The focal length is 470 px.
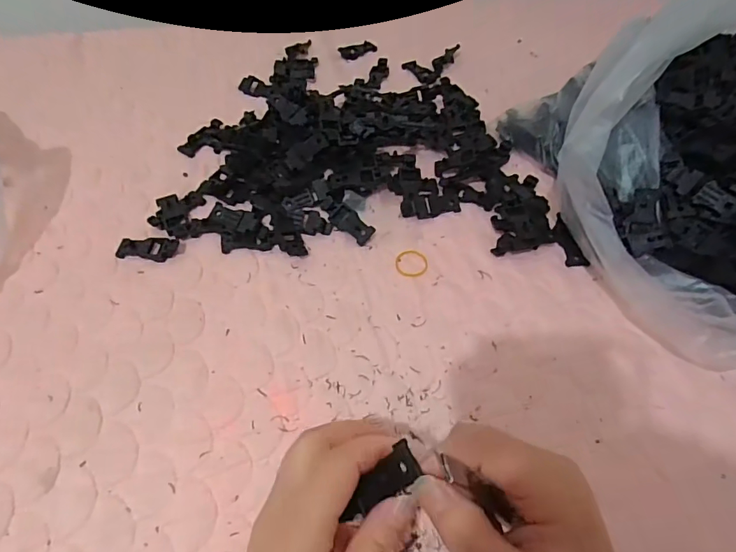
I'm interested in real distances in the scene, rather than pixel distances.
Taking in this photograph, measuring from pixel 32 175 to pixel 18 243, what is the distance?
0.303 feet

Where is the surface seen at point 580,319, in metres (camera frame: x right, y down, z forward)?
(0.170, 0.035, 0.390)

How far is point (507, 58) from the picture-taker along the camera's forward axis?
629 millimetres

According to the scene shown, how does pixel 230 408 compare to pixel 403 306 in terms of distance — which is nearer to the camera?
pixel 230 408

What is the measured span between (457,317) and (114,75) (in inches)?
21.01

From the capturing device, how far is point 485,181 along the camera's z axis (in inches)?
18.55

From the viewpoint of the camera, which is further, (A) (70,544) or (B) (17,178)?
(B) (17,178)

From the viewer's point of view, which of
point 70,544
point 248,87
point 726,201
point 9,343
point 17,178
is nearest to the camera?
point 70,544

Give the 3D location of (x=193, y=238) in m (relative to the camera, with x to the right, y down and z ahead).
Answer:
(-0.159, -0.034, 0.423)

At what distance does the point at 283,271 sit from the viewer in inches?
15.97

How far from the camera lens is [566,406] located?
344mm

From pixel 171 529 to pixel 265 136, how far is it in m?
0.35

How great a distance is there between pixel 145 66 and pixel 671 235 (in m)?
0.62

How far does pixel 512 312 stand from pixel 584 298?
0.210 feet

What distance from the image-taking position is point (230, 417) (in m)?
0.33

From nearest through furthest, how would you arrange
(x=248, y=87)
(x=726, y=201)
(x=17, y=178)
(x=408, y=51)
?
1. (x=726, y=201)
2. (x=17, y=178)
3. (x=248, y=87)
4. (x=408, y=51)

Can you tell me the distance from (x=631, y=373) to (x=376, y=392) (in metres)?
0.19

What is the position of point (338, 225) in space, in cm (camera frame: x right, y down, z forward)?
(-2.8, -4.7, 44.0)

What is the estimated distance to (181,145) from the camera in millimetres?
505

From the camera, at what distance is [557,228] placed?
1.470 feet

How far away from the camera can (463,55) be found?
0.64 m

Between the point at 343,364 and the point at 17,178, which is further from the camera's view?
the point at 17,178

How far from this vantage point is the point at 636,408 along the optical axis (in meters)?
0.35
